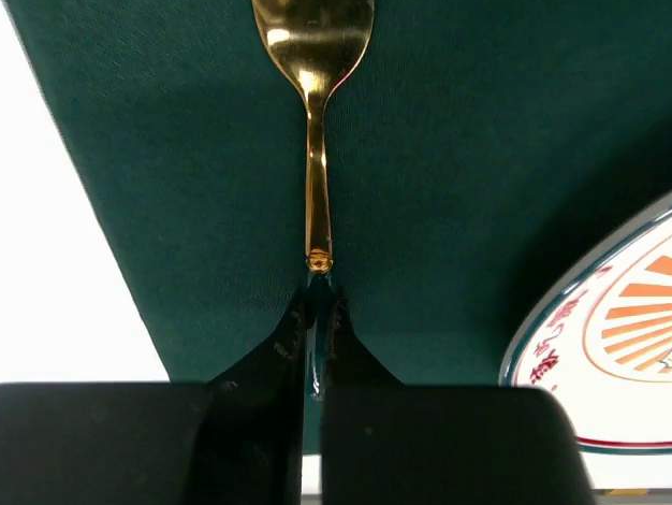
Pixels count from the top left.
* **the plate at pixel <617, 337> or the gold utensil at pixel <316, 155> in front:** The gold utensil
